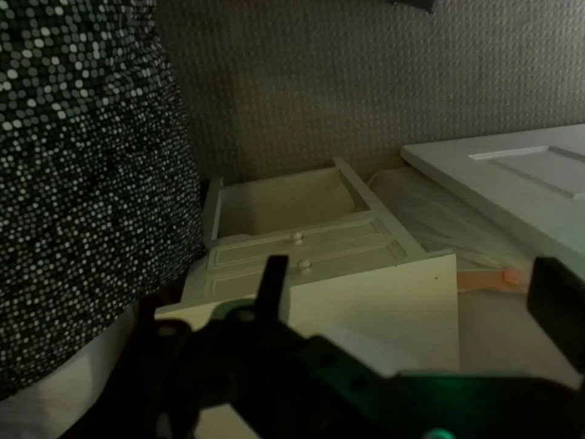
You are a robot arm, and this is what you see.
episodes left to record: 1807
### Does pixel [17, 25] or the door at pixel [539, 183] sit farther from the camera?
the door at pixel [539, 183]

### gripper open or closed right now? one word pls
Open

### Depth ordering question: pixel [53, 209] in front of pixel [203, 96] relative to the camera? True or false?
true

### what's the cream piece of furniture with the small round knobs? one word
Nightstand

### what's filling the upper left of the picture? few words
Dark fabric with pale dots

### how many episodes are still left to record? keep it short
1807 episodes

